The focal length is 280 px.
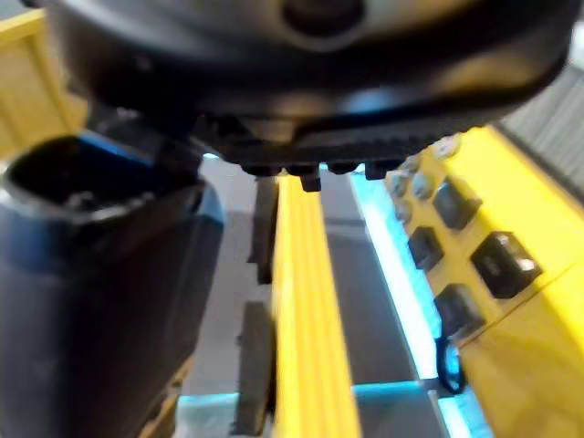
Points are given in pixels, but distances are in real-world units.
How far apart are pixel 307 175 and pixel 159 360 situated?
0.071 meters

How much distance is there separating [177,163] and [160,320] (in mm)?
33

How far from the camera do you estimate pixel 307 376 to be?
0.228 ft

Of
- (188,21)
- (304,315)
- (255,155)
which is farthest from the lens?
(304,315)

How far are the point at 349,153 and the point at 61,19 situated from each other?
2.24 inches

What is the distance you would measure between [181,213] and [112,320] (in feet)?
0.073

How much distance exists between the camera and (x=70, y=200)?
50mm

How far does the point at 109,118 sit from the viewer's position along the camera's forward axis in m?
0.051

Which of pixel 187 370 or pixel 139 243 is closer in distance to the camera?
pixel 139 243

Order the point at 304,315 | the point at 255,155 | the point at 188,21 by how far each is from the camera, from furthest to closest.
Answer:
the point at 304,315
the point at 255,155
the point at 188,21

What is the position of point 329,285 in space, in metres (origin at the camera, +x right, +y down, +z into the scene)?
(0.011, 0.021, 0.095)

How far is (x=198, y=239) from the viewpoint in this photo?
0.064 m

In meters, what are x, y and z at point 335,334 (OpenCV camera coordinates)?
(0.011, 0.032, 0.080)

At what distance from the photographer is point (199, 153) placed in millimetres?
61

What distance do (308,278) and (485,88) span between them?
0.221ft

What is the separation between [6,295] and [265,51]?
57mm

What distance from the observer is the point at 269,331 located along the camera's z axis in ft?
0.315

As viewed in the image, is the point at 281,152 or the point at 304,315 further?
the point at 304,315

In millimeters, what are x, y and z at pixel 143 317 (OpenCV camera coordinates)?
(-30, 18, 54)

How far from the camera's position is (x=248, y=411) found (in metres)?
0.086

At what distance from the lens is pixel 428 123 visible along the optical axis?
5.3 centimetres

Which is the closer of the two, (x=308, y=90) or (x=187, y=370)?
(x=308, y=90)

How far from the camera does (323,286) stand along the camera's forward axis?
0.092m
